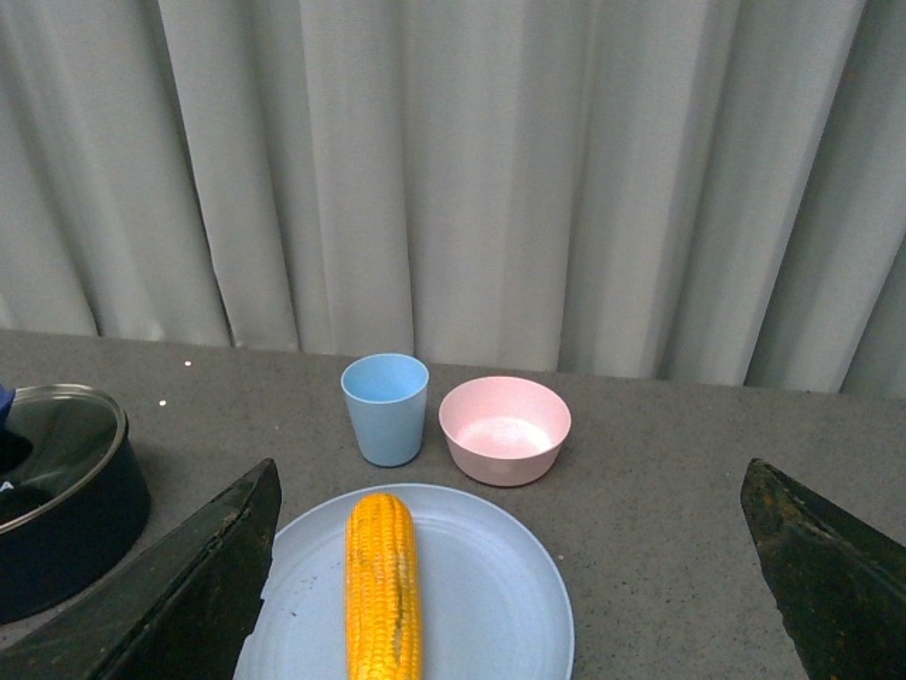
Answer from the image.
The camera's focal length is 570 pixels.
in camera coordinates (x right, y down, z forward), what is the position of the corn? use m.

(-0.046, 0.138, 0.367)

